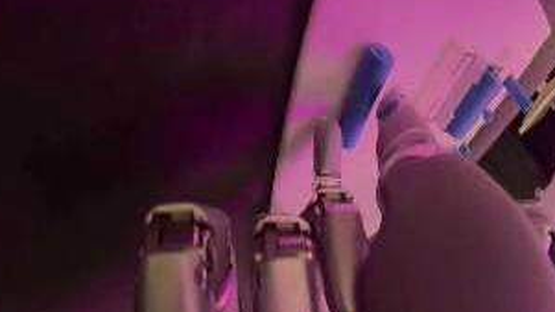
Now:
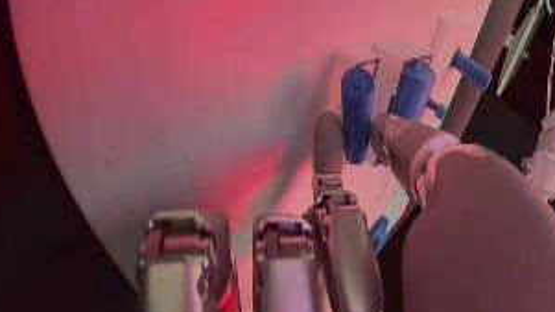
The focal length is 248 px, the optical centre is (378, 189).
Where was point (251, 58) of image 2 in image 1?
[419, 12]
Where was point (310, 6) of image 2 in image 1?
[453, 0]
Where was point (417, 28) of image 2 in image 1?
[493, 43]
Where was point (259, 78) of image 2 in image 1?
[416, 27]
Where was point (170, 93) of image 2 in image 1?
[380, 3]
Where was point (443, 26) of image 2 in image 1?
[506, 50]
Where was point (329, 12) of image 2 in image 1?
[459, 8]
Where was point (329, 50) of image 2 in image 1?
[449, 32]
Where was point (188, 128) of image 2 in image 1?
[375, 32]
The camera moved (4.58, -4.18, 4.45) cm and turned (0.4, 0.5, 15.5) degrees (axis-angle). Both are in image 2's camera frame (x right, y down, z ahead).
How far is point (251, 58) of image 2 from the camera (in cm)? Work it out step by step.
In image 1: (419, 12)
Lens distortion: too large to triangulate
Estimated depth ≈ 7.8 cm
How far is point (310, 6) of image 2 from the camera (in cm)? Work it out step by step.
In image 1: (453, 0)
Lens distortion: too large to triangulate
Estimated depth ≈ 8.7 cm
